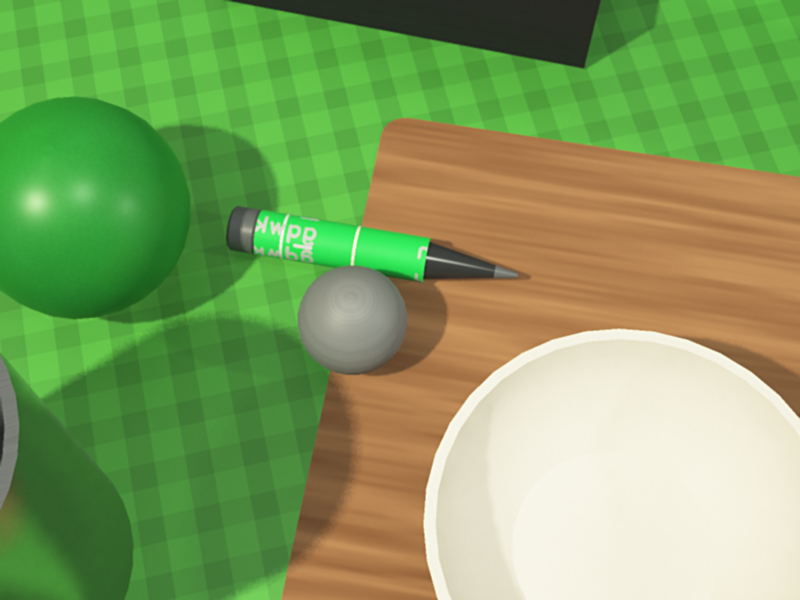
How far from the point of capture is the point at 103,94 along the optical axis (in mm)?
409

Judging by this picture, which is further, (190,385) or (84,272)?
(190,385)

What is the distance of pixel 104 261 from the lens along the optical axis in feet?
1.074

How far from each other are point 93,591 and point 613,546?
0.482 ft

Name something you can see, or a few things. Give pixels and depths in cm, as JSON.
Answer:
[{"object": "ball", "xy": [352, 320], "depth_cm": 33.8}]

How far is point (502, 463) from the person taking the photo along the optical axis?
0.341m

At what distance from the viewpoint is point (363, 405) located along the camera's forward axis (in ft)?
1.186

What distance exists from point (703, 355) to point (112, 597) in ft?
0.588

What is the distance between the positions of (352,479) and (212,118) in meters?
0.138

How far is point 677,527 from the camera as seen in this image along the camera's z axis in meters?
0.342

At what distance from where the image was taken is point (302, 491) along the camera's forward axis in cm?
35.1

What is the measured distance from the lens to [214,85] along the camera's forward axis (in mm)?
410

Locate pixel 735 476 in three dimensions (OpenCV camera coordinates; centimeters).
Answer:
(9.8, 5.1, 33.9)

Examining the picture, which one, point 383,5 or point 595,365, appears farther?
point 383,5

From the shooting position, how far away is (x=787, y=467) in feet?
1.070

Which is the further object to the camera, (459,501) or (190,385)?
(190,385)

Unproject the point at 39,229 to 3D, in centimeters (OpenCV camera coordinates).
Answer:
(-9.9, -1.9, 32.0)

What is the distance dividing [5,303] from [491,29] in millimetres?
187
